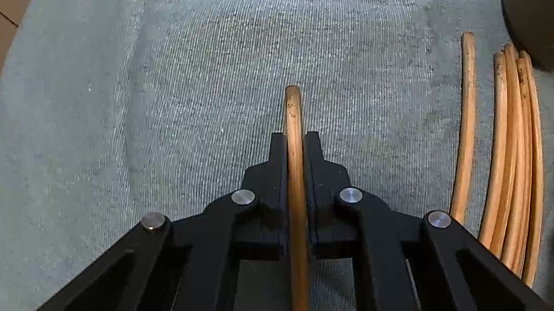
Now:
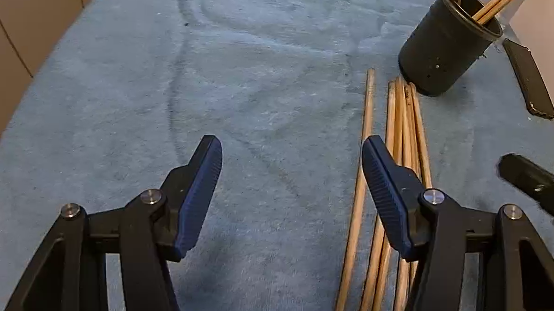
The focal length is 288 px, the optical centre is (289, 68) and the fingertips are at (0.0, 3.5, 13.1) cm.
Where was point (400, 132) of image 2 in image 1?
[513, 157]
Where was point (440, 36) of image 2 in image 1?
out of view
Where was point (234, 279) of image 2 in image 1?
out of view
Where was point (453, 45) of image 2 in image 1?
out of view
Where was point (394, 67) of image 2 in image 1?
[497, 23]
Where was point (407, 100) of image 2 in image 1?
[522, 88]
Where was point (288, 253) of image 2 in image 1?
out of view
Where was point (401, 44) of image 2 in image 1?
out of view
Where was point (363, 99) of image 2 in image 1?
[459, 96]
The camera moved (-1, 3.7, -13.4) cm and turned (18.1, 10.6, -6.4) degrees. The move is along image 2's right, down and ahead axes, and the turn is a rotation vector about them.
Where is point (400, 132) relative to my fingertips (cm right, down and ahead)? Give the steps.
Same point in image 1: (513, 157)
Lens distortion: too large to triangulate
Depth by eye ≈ 24.5 cm
Right of the camera ≈ 10.1 cm
Down from the camera ≈ 5.9 cm
From the fingertips = (right, down, depth) - fingertips = (10.1, 5.9, 24.5) - (0.0, 3.5, 13.1) = (10.1, 2.4, 11.4) cm
Between the fingers? no
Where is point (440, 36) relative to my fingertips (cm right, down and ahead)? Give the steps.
Same point in image 1: out of view, so can't triangulate
Depth by eye ≈ 25.1 cm
Right of the camera ≈ 14.6 cm
Down from the camera ≈ -3.1 cm
From the fingertips = (right, down, depth) - fingertips = (14.6, -3.1, 25.1) - (0.0, 3.5, 13.1) = (14.6, -6.6, 12.0) cm
Between the fingers? no
